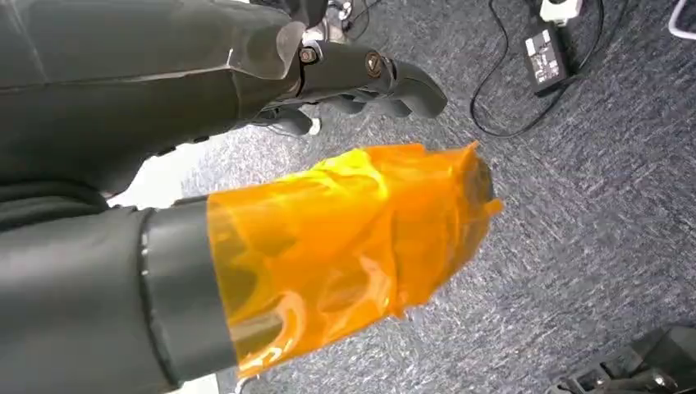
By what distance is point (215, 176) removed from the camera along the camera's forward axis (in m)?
1.405

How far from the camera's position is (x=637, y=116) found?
18.19 inches

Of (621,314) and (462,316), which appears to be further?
(462,316)

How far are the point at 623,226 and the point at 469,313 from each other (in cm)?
26.7

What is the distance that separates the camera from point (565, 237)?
0.507 meters

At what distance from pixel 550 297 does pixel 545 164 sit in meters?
0.200

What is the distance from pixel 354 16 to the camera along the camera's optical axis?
3.000 feet

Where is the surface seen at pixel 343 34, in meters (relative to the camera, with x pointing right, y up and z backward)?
(-0.029, 0.441, -0.938)

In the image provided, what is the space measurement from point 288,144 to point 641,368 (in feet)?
3.002

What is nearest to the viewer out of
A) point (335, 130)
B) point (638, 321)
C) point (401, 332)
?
point (638, 321)

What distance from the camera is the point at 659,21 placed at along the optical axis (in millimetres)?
457

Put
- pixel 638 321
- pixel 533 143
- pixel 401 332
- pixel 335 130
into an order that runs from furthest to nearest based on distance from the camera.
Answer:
pixel 335 130 → pixel 401 332 → pixel 533 143 → pixel 638 321

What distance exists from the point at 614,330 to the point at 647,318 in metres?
0.040

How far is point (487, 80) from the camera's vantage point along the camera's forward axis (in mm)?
622

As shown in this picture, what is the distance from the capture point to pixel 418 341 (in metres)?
0.671

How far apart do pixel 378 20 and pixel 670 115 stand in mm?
623

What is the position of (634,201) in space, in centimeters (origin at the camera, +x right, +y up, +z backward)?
(36.7, -0.3, -45.5)

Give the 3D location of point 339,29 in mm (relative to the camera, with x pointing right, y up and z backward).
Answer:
(-39, 454, -936)

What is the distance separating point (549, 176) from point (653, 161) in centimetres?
12.4

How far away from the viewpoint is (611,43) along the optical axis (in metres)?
0.493

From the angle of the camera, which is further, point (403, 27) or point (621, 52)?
point (403, 27)

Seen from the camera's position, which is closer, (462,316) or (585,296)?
(585,296)

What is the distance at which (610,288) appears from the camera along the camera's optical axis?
464 mm
